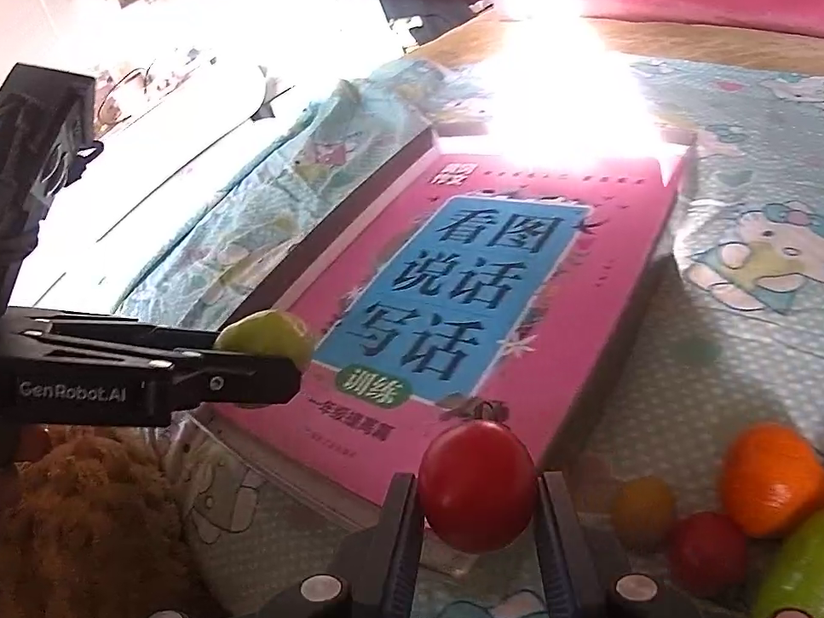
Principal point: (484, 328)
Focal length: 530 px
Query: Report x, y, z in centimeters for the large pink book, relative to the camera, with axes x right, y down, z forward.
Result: 0.4, -4.5, 29.9
